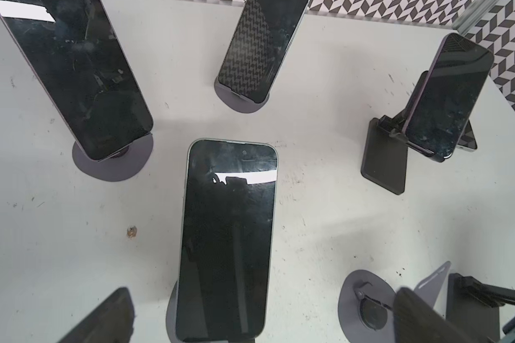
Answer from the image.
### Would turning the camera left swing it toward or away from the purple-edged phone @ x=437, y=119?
away from

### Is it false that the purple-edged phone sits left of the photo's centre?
yes

